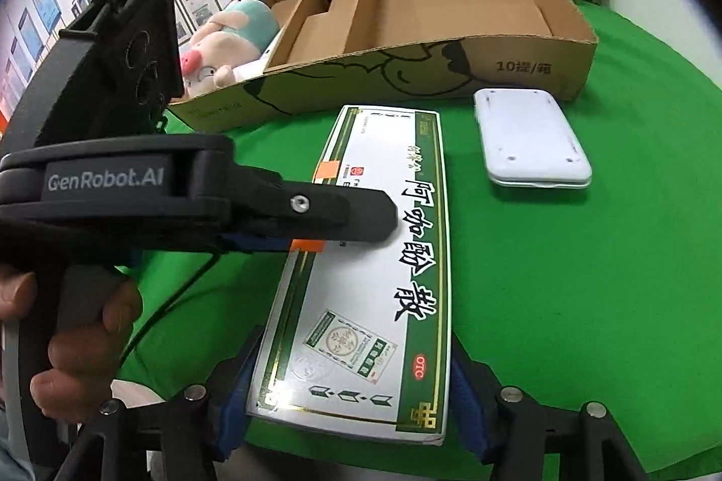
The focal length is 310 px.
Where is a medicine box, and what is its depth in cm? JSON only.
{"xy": [365, 284], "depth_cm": 10.7}
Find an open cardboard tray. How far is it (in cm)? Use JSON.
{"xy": [451, 67], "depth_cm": 19.6}
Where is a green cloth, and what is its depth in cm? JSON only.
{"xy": [602, 303], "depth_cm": 11.3}
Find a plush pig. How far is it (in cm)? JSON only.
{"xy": [219, 47], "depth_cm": 27.2}
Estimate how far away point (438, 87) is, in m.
0.22
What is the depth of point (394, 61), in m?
0.20
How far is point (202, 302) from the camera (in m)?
0.19
